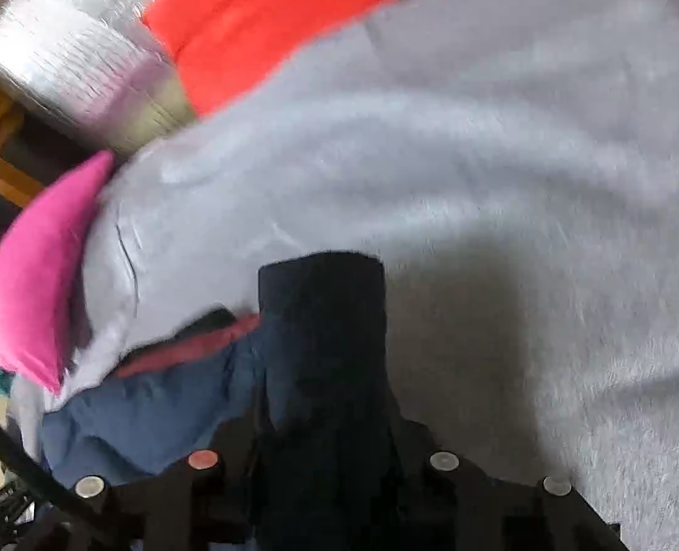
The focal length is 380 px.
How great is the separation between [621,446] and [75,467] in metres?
0.271

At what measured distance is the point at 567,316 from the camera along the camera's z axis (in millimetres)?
136

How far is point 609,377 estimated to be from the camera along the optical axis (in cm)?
11.5

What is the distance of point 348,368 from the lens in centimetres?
9.8

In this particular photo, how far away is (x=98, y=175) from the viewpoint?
51.7 centimetres

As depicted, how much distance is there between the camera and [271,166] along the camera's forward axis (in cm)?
34.6

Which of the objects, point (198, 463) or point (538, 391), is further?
point (538, 391)

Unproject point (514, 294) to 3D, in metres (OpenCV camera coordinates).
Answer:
(0.077, 0.008, 0.155)

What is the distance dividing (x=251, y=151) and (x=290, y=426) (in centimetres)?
35.2

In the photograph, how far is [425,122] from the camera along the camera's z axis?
9.07 inches

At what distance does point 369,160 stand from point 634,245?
179 millimetres

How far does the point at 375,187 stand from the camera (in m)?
0.241

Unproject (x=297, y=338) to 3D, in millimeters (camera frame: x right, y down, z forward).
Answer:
(-11, 17, 101)

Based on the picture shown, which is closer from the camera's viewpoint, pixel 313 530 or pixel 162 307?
pixel 313 530

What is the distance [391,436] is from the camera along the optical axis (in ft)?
0.304

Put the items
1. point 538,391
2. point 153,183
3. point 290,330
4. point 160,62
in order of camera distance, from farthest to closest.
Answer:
point 160,62
point 153,183
point 538,391
point 290,330

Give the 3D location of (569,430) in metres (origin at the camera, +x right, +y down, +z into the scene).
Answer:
(0.089, 0.058, 0.117)

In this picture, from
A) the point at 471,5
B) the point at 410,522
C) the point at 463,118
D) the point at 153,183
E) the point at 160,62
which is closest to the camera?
the point at 410,522

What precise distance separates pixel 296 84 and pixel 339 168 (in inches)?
7.91

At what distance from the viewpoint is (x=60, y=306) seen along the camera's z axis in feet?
1.547

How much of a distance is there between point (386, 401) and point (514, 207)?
0.123 metres

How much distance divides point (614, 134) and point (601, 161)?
2.2cm

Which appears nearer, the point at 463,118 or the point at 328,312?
the point at 328,312
